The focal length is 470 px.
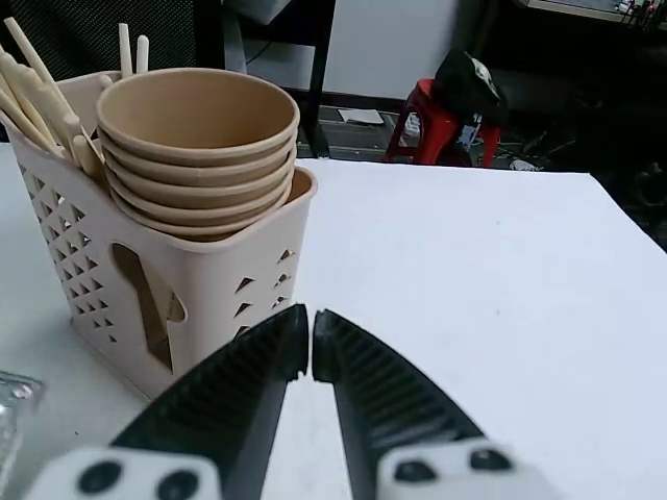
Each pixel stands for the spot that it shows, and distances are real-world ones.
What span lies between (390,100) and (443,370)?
1.51 meters

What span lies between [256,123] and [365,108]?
1.58 meters

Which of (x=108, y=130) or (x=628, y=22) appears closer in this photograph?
(x=108, y=130)

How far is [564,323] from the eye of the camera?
364 mm

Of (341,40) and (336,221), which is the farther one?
(341,40)

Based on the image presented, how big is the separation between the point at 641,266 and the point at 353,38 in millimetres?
1349

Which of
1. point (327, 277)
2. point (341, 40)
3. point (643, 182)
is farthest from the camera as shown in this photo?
point (341, 40)

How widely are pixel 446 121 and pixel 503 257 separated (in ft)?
2.60

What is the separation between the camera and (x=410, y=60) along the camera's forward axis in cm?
161.4

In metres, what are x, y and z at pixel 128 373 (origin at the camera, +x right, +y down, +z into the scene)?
(-0.119, 0.080, 0.284)

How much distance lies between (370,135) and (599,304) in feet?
4.35

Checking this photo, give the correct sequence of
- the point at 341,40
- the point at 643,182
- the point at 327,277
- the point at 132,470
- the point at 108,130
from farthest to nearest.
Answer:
the point at 341,40 > the point at 643,182 > the point at 327,277 > the point at 108,130 > the point at 132,470

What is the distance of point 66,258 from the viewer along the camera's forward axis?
0.24m

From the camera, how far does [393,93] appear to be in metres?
1.69

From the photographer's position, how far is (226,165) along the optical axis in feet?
0.51

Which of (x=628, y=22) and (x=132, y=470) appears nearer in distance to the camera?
(x=132, y=470)

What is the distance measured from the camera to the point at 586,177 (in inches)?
20.43

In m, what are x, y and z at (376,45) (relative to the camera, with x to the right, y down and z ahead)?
(0.160, -0.650, 1.580)

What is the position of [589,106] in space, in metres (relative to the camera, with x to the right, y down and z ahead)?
(0.668, -0.343, 1.219)

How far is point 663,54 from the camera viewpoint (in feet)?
3.66

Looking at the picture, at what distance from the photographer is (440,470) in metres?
0.07

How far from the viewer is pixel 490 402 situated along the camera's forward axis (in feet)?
1.01

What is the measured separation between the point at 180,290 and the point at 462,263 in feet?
0.91
